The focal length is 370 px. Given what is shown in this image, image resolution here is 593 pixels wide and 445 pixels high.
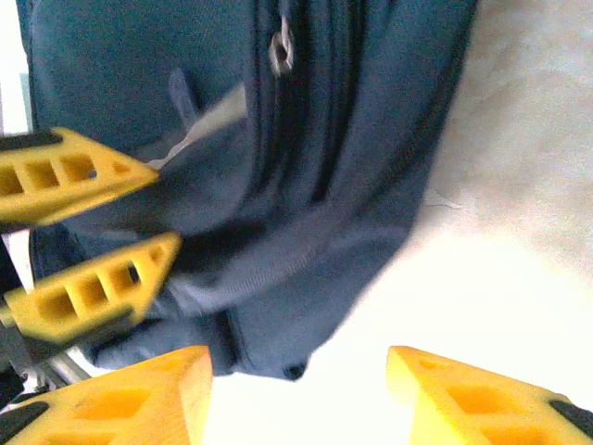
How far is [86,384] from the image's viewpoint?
2.76 inches

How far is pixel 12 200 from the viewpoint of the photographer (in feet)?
0.408

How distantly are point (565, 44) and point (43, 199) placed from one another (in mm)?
185

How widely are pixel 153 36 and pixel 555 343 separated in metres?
0.210

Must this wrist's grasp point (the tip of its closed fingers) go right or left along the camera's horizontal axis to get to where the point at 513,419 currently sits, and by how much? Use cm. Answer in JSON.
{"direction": "right", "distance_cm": 3.5}

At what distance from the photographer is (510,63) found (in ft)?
0.412

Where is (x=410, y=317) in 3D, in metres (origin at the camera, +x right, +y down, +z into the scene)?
(0.049, 0.039, 0.156)

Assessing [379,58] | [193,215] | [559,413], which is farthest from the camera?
[193,215]

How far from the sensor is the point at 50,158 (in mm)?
133

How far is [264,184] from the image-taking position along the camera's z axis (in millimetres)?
140

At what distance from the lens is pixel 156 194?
0.167 m

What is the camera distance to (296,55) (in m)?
0.120

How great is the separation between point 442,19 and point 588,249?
8.6 cm

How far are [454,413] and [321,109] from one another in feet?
0.328

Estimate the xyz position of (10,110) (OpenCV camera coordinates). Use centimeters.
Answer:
(-42.1, -17.0, 53.1)

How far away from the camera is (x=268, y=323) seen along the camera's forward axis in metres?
0.176

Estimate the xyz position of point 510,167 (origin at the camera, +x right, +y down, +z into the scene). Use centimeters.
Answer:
(7.6, -2.1, 12.8)

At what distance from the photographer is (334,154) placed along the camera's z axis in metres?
0.133

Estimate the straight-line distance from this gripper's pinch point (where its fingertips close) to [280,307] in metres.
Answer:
0.078

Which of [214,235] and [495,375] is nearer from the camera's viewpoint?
[495,375]

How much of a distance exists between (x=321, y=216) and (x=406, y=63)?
58mm

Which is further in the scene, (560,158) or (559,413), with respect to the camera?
(560,158)

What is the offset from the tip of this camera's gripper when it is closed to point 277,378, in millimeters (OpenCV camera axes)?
(-11, 48, 105)

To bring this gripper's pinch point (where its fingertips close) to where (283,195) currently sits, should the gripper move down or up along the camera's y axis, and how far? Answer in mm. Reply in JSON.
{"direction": "up", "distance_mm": 47}

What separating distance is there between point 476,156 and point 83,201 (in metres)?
0.155

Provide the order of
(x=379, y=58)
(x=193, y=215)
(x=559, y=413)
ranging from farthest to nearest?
(x=193, y=215) > (x=379, y=58) > (x=559, y=413)

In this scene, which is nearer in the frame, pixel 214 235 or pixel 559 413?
pixel 559 413
